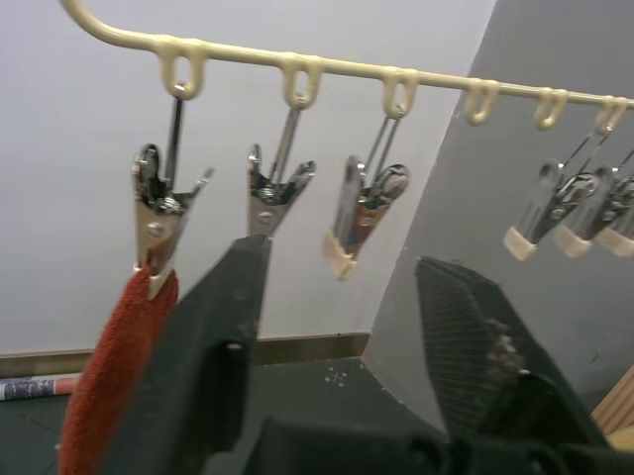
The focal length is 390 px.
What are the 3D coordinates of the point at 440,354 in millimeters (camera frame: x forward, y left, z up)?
(84, -27, -26)

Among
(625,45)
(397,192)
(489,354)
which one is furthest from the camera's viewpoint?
(625,45)

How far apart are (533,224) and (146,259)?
192mm

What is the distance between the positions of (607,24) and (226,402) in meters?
0.811

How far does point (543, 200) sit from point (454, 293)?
5.86 inches

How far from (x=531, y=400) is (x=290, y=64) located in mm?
117

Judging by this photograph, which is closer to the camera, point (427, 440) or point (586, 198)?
point (427, 440)

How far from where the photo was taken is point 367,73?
0.138 m

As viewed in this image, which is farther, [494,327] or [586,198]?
[586,198]

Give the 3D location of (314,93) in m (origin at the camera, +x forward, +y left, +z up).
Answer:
(0.144, 0.000, 0.053)

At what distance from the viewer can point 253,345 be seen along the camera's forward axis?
66 mm

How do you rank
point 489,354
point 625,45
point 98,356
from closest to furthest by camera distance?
1. point 489,354
2. point 98,356
3. point 625,45

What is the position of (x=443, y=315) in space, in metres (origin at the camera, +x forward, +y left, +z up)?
(0.087, -0.029, -0.018)

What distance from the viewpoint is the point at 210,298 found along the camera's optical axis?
0.073 metres

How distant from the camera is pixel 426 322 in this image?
94mm

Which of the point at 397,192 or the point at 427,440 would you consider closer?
the point at 427,440

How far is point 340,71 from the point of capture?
0.135 metres

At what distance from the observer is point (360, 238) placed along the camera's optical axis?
0.157m

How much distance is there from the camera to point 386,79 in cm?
14.1

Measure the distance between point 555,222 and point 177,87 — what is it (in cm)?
19.3

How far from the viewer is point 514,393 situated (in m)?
0.064

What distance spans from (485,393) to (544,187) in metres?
0.166

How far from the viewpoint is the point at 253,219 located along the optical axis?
161 mm
